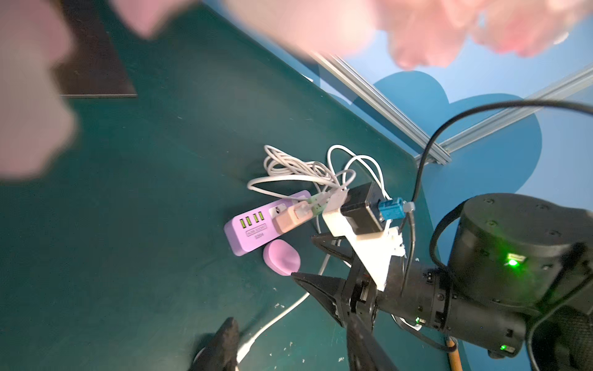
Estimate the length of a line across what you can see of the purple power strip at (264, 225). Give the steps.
Physical span ≈ 4.7 cm
Edge pixels: (256, 208), (271, 240)
Span in the image = √((271 − 256)² + (240 − 208)²) = 35 px
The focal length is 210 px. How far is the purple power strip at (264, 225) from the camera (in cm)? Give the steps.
Depth = focal length × physical span ÷ span in the image = 210 × 4.7 ÷ 35 = 28.2 cm
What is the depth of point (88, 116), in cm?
24.1
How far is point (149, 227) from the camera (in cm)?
24.2
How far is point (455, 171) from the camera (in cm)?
72.4
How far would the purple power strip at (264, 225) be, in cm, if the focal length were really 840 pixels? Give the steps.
Depth = focal length × physical span ÷ span in the image = 840 × 4.7 ÷ 35 = 112.8 cm
